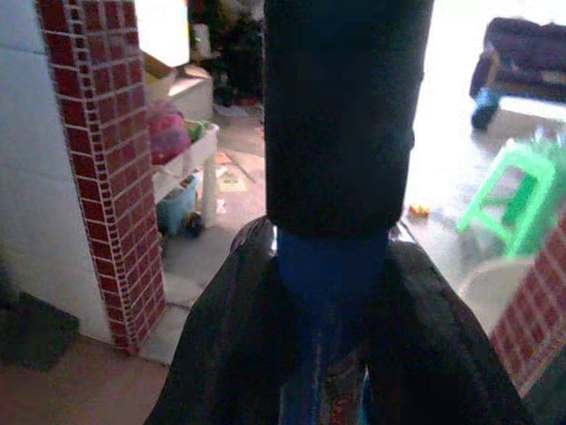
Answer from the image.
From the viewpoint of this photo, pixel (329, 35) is 7.1 cm away.
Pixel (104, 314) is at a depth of 89.0 cm.
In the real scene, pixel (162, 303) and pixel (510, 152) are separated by 129.0 cm, point to point.
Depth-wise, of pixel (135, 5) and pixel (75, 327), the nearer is pixel (135, 5).
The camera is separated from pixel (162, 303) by 103.6 cm.
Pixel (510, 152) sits 135.1 cm from the camera.
